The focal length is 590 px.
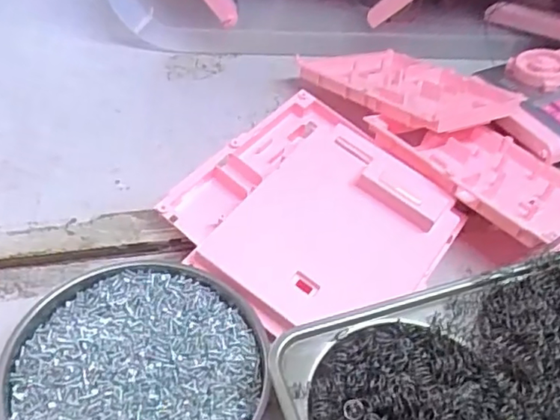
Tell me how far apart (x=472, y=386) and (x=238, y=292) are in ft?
0.462

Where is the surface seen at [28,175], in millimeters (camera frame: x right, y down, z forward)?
(-180, -25, 420)

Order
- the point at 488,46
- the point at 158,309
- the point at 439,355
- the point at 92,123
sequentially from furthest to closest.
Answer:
1. the point at 488,46
2. the point at 92,123
3. the point at 158,309
4. the point at 439,355

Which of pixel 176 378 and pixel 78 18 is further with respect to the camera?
pixel 78 18

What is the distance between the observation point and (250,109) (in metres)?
0.513

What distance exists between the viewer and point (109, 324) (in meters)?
0.329

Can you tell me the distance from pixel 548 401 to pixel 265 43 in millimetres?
418

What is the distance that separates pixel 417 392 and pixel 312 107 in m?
0.245

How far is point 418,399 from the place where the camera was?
279 millimetres

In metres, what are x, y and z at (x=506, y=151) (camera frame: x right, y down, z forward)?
(0.189, -0.049, 0.491)

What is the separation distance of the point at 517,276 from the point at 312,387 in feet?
0.442

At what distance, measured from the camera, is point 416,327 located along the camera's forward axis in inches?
12.28

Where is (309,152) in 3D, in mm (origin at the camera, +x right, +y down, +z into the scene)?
(21, -40, 417)

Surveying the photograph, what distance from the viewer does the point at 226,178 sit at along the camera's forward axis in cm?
40.9

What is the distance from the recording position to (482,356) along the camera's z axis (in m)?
0.292

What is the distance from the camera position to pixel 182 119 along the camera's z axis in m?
0.483

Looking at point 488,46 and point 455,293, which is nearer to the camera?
point 455,293

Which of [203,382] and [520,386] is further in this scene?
[203,382]

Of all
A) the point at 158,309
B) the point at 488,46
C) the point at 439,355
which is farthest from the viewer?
the point at 488,46

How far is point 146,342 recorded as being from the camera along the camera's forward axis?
32.5 centimetres

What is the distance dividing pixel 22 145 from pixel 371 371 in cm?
30.8

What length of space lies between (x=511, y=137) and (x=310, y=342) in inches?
11.41

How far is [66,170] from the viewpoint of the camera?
1.398 ft
